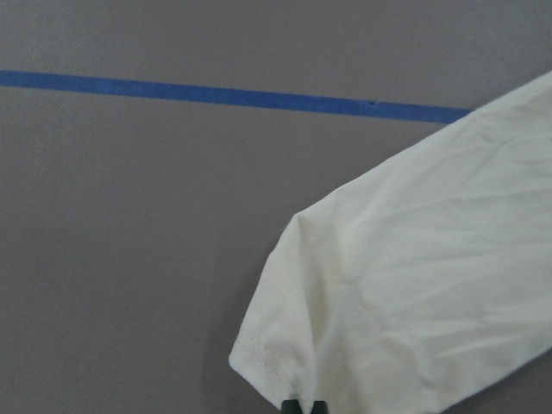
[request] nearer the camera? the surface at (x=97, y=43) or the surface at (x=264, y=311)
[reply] The surface at (x=264, y=311), I think.
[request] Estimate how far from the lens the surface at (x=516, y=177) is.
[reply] Looks like 20.8cm.
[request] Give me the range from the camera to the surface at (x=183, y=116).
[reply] Looks like 21.8cm.
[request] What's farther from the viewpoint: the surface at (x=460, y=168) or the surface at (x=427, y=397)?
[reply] That would be the surface at (x=460, y=168).
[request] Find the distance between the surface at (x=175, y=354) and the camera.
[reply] Depth: 18.4cm.
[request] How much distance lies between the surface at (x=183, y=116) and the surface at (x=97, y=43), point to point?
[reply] They're about 7.0cm apart.
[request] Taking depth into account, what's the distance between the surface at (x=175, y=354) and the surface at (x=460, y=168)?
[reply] My estimate is 16.9cm.
